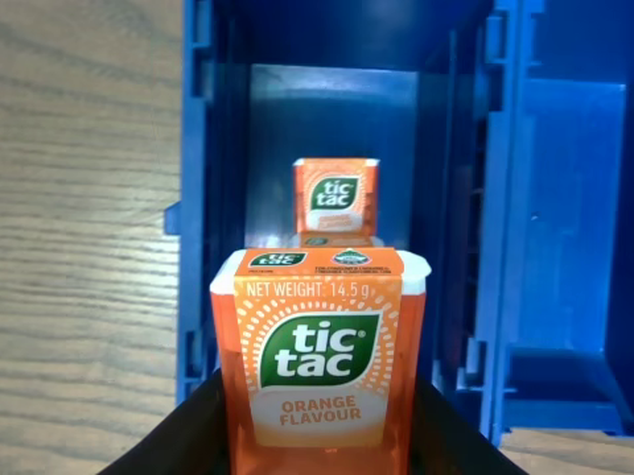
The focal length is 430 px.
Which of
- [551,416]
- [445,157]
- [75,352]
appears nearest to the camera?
[445,157]

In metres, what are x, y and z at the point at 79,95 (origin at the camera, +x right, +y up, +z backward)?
(-0.115, 0.069, -0.206)

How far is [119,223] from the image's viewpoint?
0.21 meters

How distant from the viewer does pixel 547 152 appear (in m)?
0.21

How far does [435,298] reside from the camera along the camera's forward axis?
170mm

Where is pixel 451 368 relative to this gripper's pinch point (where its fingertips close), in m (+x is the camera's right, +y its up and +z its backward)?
(0.049, -0.011, -0.057)

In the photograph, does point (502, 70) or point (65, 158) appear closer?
point (502, 70)

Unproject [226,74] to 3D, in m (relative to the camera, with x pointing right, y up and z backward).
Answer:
(-0.031, 0.056, -0.147)

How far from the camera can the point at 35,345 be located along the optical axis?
210 mm

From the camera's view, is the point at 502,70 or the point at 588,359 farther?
the point at 588,359

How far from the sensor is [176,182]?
0.21 m

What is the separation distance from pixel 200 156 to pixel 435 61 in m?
0.12

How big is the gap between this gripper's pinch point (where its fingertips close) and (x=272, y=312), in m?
0.03

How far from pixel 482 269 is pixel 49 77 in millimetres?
214

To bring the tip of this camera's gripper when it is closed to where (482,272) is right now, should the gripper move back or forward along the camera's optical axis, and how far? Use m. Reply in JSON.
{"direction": "forward", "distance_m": 0.034}

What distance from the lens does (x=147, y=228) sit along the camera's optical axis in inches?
8.25

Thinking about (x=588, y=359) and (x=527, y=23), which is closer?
(x=527, y=23)

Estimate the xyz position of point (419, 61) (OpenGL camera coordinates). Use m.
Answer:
(0.047, 0.081, -0.198)

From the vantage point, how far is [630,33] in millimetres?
163

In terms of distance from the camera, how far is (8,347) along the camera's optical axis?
8.27 inches

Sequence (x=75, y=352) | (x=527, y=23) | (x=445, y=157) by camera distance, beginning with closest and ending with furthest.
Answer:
(x=527, y=23)
(x=445, y=157)
(x=75, y=352)

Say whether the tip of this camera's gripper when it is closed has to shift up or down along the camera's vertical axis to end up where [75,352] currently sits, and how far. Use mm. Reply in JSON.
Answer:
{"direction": "down", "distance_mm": 22}

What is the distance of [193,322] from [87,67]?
151mm

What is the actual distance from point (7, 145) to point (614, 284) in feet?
1.01

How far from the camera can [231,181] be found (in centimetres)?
16.9

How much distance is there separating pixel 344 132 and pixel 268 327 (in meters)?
0.15

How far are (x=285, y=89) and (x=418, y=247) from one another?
0.10 metres
